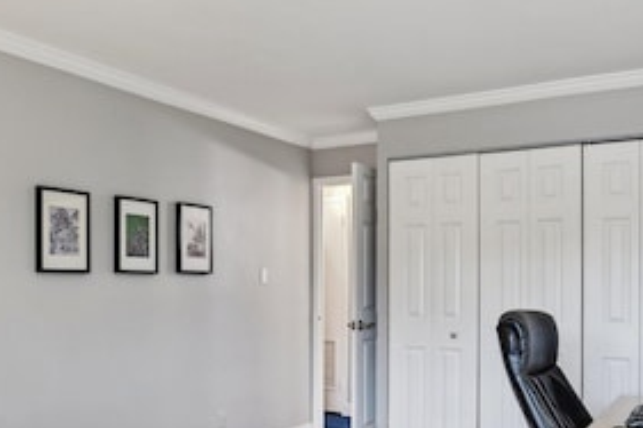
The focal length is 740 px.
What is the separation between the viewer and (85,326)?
12.4 feet

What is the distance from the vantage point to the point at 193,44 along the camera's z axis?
363cm

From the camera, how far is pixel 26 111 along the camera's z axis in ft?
11.8

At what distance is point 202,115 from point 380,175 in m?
1.20

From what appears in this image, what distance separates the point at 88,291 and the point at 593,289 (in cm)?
275

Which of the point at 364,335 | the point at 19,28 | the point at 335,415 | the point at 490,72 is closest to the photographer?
the point at 19,28

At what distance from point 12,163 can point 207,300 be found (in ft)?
5.14

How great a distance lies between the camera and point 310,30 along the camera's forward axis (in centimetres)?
346

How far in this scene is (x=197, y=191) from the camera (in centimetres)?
461

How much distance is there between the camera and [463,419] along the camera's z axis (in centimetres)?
446

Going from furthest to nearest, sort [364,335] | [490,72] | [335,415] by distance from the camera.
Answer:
[335,415]
[364,335]
[490,72]

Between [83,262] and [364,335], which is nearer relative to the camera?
[83,262]

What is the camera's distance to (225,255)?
482 centimetres

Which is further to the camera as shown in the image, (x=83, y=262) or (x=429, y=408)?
(x=429, y=408)

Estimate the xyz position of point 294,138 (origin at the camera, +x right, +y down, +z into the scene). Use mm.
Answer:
(-207, -539, 5561)

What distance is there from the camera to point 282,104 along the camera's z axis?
15.5ft

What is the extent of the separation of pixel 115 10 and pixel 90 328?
1.59 m

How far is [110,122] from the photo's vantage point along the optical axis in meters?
4.04

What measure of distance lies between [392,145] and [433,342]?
4.21 feet

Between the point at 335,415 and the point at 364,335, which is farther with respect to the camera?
the point at 335,415

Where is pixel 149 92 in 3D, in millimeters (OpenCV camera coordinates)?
(-973, -671, 4271)

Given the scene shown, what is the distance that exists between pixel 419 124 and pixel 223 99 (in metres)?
1.23

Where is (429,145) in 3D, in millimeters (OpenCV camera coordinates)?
(666, -413, 4730)
